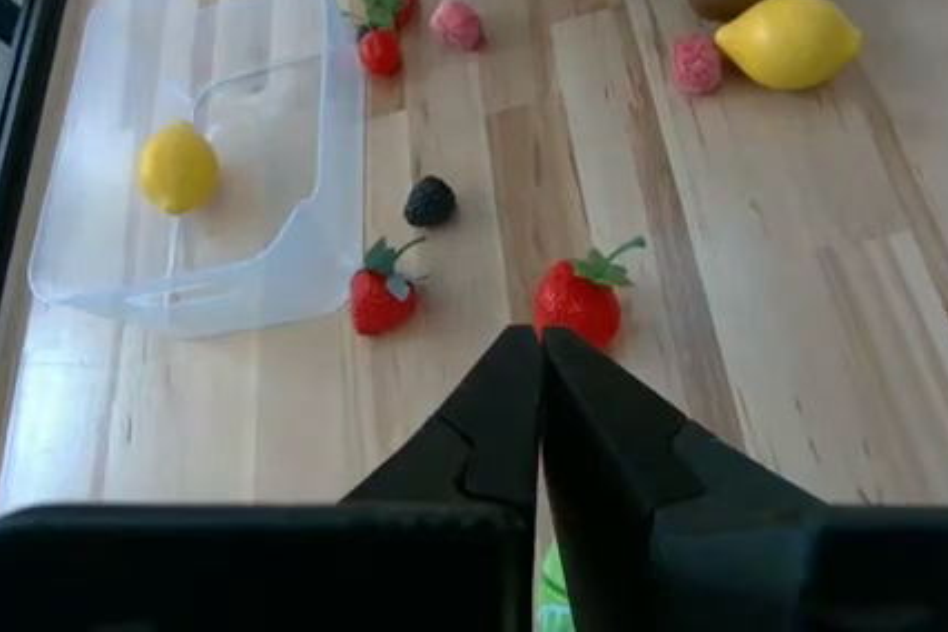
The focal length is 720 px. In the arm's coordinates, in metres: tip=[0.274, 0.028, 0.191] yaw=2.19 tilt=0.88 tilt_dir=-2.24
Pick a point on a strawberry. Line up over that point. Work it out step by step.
Strawberry: at (575, 301)
Where the gripper would land: (672, 514)
Offset right in the image ≈ -0.027 m
Offset up in the image ≈ 0.079 m
Image right, in the arm's axes = (cos(yaw), sin(yaw)) = (cos(2.19), sin(2.19)) = (-0.580, 0.814)
Image up, in the arm's axes = (-sin(yaw), cos(yaw)) = (-0.814, -0.580)
Move = offset right × image right + offset up × image up = -0.027 × (-0.580, 0.814) + 0.079 × (-0.814, -0.580) = (-0.049, -0.068) m
New position = tip + move = (0.274, 0.028) + (-0.049, -0.068) = (0.225, -0.040) m
Length of the move = √((-0.049)² + (-0.068)²) = 0.084 m
Lined up before the move (within 0.02 m)? 0.084 ≥ 0.02, so no
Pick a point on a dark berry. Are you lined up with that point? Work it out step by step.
Dark berry: at (430, 205)
Where the gripper would land: (672, 514)
Offset right in the image ≈ -0.096 m
Offset up in the image ≈ 0.142 m
Image right, in the arm's axes = (cos(yaw), sin(yaw)) = (cos(2.19), sin(2.19)) = (-0.580, 0.814)
Image up, in the arm's axes = (-sin(yaw), cos(yaw)) = (-0.814, -0.580)
Move = offset right × image right + offset up × image up = -0.096 × (-0.580, 0.814) + 0.142 × (-0.814, -0.580) = (-0.060, -0.161) m
New position = tip + move = (0.274, 0.028) + (-0.060, -0.161) = (0.214, -0.133) m
Length of the move = √((-0.060)² + (-0.161)²) = 0.172 m
Lined up (within 0.02 m)? 0.172 ≥ 0.02, so no
